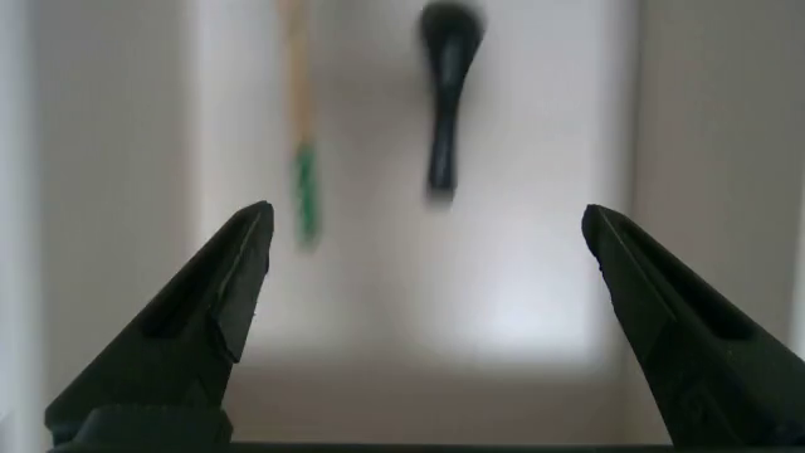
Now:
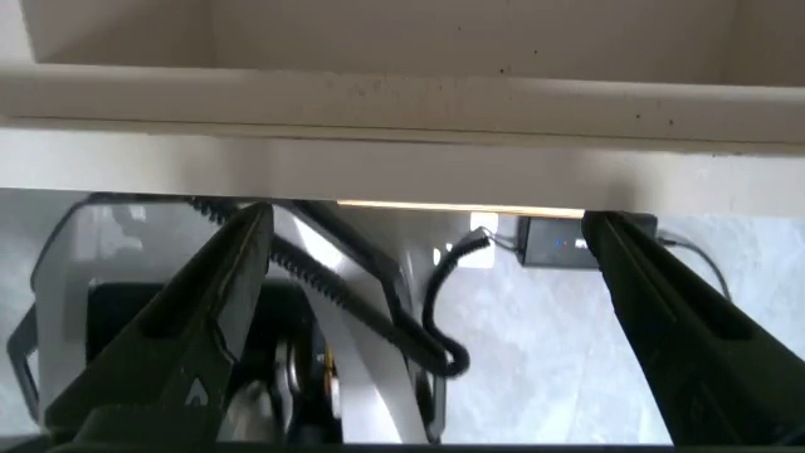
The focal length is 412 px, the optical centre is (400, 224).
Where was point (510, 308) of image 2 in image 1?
out of view
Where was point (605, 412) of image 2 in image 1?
out of view
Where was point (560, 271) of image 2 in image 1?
out of view
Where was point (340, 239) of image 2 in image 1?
out of view
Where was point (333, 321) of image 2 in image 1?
out of view
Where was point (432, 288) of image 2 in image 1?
out of view
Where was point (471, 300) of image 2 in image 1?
out of view
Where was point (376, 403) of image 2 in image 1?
out of view
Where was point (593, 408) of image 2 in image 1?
out of view
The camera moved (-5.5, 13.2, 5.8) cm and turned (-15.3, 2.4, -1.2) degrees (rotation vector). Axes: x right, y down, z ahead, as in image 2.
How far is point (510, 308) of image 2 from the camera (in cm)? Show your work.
Match in image 1: out of view, so can't triangulate
Depth ≈ 64.1 cm
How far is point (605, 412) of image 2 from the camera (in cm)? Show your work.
Match in image 1: out of view, so can't triangulate
Depth ≈ 70.5 cm
